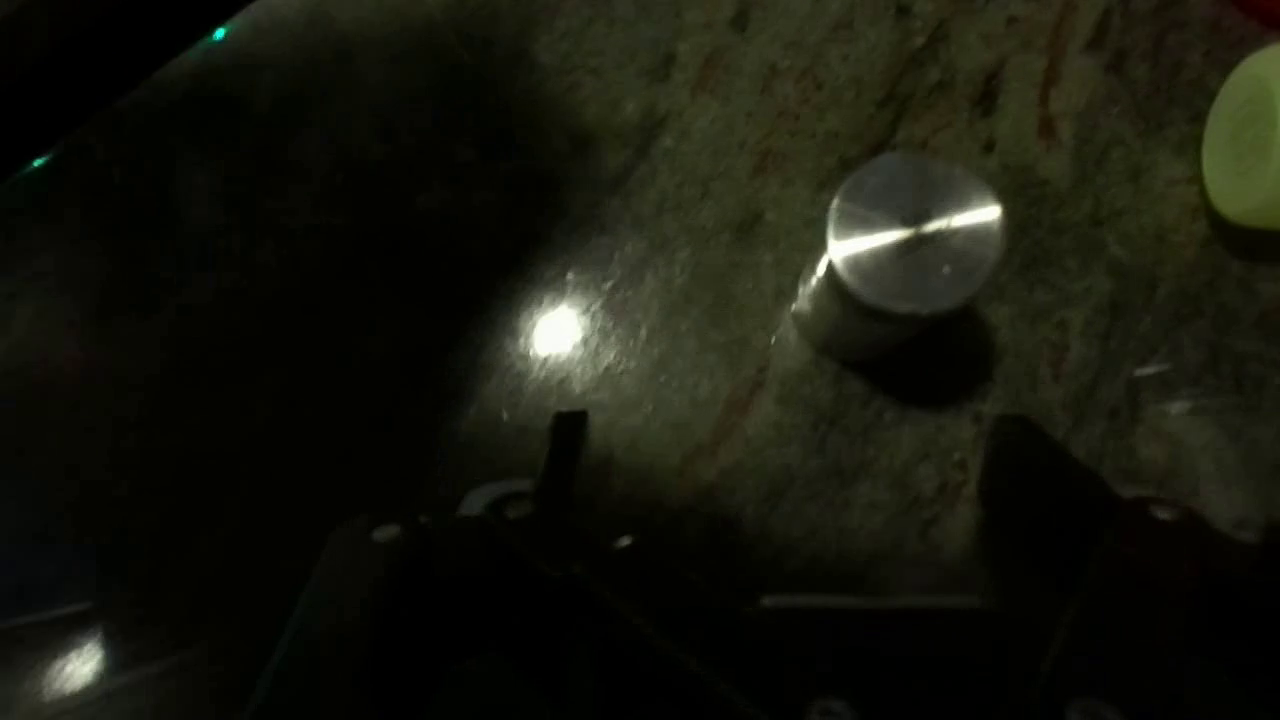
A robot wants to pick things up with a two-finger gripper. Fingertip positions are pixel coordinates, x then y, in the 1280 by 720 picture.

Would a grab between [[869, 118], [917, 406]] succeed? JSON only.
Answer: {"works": true}

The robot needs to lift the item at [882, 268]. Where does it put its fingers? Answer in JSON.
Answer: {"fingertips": [[801, 189], [979, 337]]}

